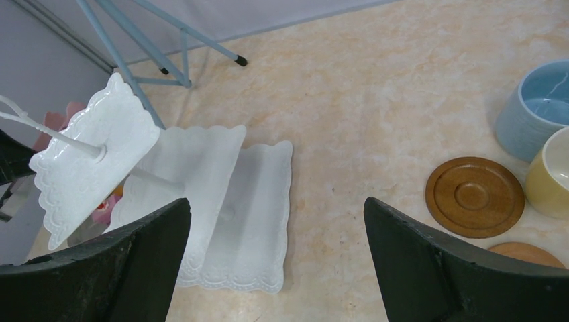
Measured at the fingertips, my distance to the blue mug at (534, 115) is 33.7 centimetres.
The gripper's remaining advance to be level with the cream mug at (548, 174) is 9.2 centimetres.
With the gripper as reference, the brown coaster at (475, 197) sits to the right.
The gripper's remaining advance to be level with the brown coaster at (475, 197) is 12.6 centimetres.
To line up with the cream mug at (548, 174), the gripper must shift right.
